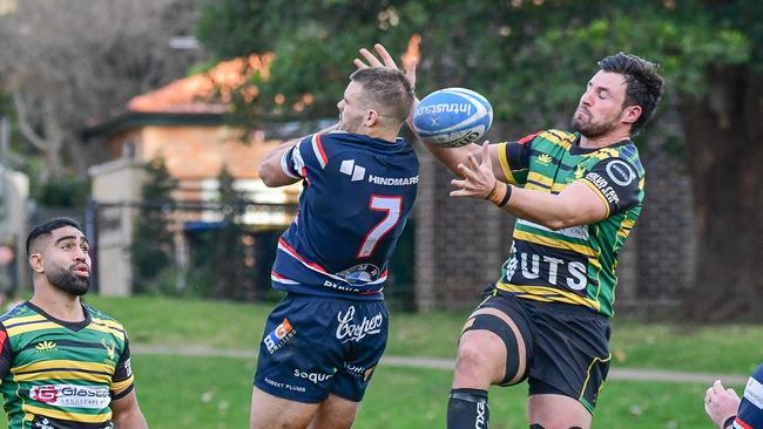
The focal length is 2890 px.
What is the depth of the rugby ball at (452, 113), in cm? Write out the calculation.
Endpoints: (412, 116), (493, 116)
Real span ≈ 39.9 cm
Apparent span = 493 - 412 = 81 px
Depth = focal length * real span / apparent span = 2890 * 39.9 / 81 = 1423.6 cm
